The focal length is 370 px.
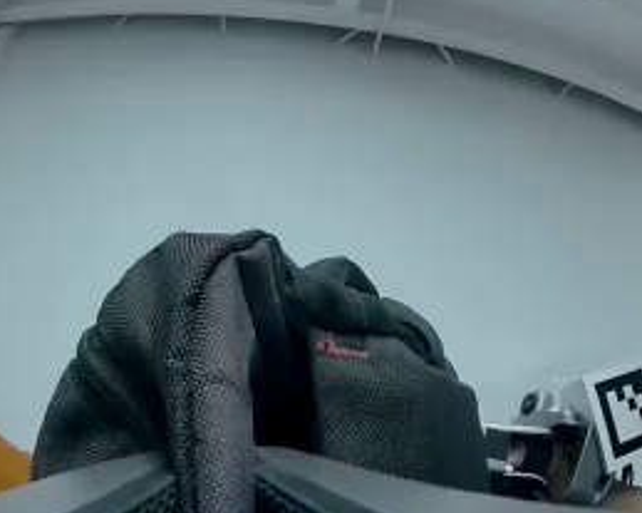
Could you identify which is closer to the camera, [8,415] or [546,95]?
[8,415]

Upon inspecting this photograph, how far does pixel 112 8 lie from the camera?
1.369 metres

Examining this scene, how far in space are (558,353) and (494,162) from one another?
2.524 feet

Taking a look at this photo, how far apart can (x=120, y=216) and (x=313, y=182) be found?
745 mm

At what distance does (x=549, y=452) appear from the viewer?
0.724 ft

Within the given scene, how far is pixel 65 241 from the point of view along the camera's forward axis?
120.7cm

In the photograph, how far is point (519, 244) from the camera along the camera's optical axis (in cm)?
143.2

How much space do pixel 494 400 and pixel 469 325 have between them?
0.888ft

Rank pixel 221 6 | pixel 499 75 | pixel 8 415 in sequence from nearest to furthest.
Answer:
pixel 8 415
pixel 221 6
pixel 499 75

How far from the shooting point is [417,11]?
1452mm

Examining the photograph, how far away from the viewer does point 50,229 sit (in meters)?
1.207

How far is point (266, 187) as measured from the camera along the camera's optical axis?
136.7 centimetres

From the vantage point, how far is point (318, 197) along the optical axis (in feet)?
4.524

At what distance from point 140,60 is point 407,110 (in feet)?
3.941

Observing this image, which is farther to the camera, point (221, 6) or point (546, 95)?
point (546, 95)

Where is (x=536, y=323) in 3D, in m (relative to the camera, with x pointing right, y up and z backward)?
(0.806, -0.240, -1.356)

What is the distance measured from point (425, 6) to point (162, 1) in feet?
3.736

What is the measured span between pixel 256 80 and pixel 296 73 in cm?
17.3

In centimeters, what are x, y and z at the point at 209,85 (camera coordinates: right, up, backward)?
(-44.7, 73.6, -145.8)

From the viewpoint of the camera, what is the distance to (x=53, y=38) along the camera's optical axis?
1435mm

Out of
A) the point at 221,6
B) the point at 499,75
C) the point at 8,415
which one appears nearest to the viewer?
the point at 8,415

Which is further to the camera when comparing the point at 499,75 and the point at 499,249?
the point at 499,75

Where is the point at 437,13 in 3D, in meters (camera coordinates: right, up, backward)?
(0.534, 1.013, -1.460)
